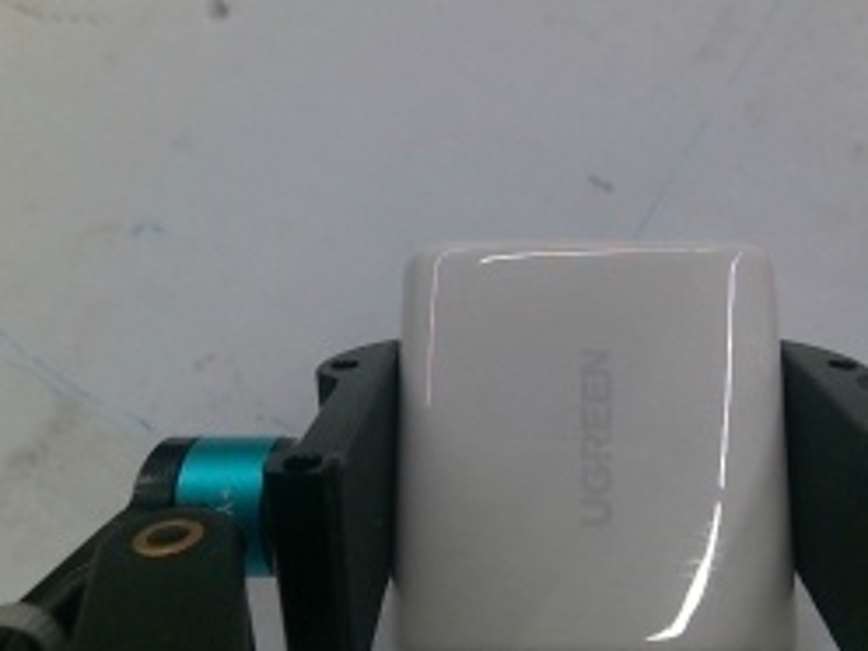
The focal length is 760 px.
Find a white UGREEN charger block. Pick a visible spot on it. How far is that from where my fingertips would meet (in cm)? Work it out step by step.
Where the fingertips would meet: pixel (583, 441), depth ≈ 11.4 cm
White UGREEN charger block: pixel (596, 537), depth ≈ 9.2 cm
Forward = object depth - fingertip depth = 9.2 - 11.4 = -2.2 cm
Right of the fingertips ≈ 0.0 cm
Down from the fingertips ≈ 1.0 cm
Distance = √(forward² + right² + down²) = √((-2.2)² + 0.0² + 1.0²) = 2.4 cm
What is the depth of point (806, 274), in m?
0.147
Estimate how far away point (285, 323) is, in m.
0.153
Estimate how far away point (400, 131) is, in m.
0.165
